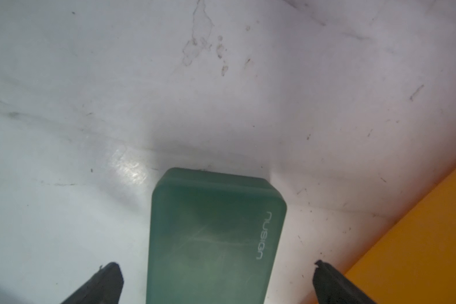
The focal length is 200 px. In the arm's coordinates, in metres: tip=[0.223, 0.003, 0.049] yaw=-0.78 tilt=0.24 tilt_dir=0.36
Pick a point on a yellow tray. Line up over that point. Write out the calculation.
Yellow tray: pixel (428, 232)
Where the gripper would land: (219, 254)
Gap right in the image ≈ 0.120 m
Gap up in the image ≈ 0.009 m
Image right, in the arm's axes = (cos(yaw), sin(yaw)) = (cos(-0.78), sin(-0.78)) = (0.711, -0.703)
Image up, in the arm's axes = (-sin(yaw), cos(yaw)) = (0.703, 0.711)
Move = gap right * image right + gap up * image up = 0.120 * (0.711, -0.703) + 0.009 * (0.703, 0.711) = (0.092, -0.078) m
New position = tip + move = (0.223, 0.003) + (0.092, -0.078) = (0.315, -0.075) m
Length of the move = sqrt(0.092^2 + (-0.078)^2) = 0.121 m
Lined up already (within 0.02 m)? 0.121 >= 0.02, so no
